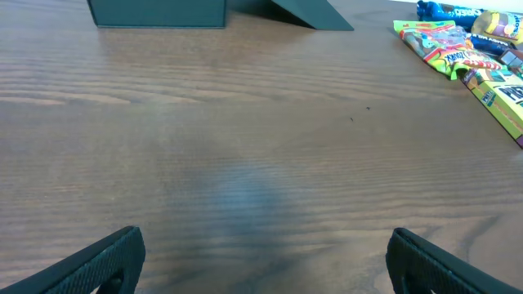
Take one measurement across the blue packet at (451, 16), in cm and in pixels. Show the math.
Actual span ≈ 12.5 cm
Opposite edges: (417, 11), (474, 20)
Apparent span = sqrt((474 - 417)^2 + (20 - 11)^2) = 58 px
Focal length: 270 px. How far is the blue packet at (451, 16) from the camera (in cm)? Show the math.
Distance from the camera = focal length * actual span / apparent span = 270 * 12.5 / 58 = 58.2 cm
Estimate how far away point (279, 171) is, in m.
0.260
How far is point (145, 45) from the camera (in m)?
0.351
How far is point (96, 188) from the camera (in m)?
0.218
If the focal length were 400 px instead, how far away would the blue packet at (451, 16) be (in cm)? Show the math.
Distance from the camera = focal length * actual span / apparent span = 400 * 12.5 / 58 = 86.2 cm
